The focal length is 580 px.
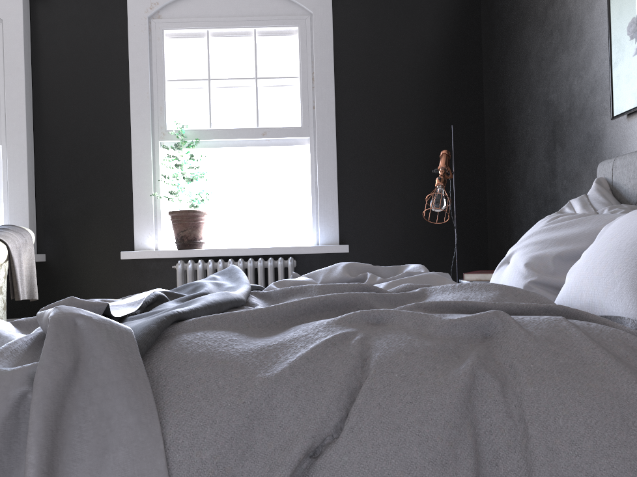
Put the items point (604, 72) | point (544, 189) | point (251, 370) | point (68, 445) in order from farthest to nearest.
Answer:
point (544, 189) > point (604, 72) > point (251, 370) > point (68, 445)

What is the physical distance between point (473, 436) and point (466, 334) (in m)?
0.29

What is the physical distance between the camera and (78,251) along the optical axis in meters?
5.31

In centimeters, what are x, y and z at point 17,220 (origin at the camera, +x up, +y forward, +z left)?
(16, 517, 269)

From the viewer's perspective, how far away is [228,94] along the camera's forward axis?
17.3ft

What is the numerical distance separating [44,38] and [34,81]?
408mm

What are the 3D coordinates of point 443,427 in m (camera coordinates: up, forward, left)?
(-0.38, 1.17, -0.25)

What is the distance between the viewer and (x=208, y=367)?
1280 millimetres

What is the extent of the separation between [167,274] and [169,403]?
4.26 m

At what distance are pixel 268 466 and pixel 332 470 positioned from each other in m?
0.13

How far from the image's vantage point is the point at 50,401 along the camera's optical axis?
1084 millimetres

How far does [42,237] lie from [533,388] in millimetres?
5074

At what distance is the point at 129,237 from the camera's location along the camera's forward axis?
5.32 metres

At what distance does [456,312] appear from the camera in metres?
1.70

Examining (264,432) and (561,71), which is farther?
(561,71)

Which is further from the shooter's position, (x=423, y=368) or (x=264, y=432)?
(x=423, y=368)

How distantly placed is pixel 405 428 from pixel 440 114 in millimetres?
4601

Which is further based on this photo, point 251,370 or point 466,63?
point 466,63

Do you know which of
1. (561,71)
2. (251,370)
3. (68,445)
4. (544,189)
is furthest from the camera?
(544,189)

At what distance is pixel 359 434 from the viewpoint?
3.82ft

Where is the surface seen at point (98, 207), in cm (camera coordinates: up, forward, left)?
(28, 532, 203)

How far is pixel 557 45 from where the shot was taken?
3810mm

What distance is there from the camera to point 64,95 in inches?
210
